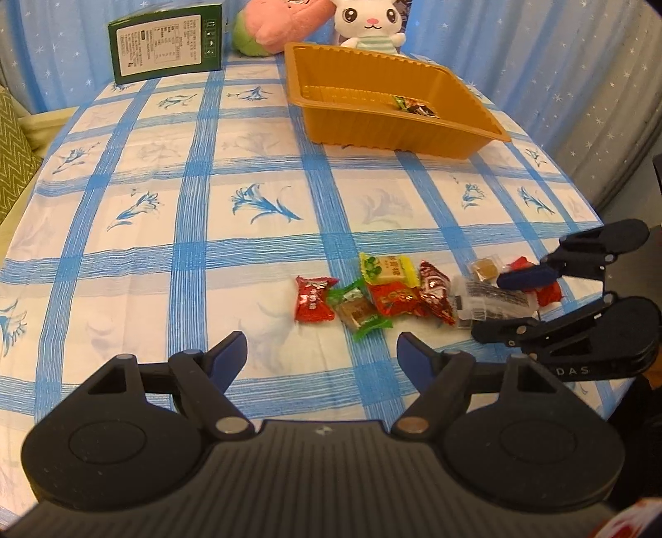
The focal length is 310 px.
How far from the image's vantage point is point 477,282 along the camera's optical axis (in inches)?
9.14

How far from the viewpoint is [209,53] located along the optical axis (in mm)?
415

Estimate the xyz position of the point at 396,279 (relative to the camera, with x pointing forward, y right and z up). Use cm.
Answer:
(22.8, 5.6, -1.3)

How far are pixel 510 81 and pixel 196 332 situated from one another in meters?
1.013

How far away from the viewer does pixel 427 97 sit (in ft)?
1.471

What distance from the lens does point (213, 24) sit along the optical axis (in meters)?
0.374

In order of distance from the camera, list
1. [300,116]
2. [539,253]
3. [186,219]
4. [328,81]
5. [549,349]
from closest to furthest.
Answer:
[549,349] → [186,219] → [539,253] → [300,116] → [328,81]

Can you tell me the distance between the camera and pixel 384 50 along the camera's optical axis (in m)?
0.452

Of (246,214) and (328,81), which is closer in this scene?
(246,214)

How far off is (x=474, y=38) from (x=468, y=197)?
0.695 m

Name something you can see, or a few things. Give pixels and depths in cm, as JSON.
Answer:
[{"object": "green box", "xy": [165, 45], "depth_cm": 37.5}, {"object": "orange tray", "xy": [396, 137], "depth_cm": 32.6}, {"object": "red candy", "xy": [313, 298], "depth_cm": 20.5}]

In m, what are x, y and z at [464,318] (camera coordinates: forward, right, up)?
(0.210, 0.106, -0.042)

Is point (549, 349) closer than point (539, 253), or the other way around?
point (549, 349)

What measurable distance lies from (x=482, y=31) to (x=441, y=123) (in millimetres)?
680

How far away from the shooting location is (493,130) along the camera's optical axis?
33.4cm

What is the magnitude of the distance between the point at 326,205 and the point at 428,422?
23.6 centimetres

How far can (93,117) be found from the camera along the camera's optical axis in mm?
330

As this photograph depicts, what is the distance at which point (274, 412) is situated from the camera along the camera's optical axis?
171 millimetres
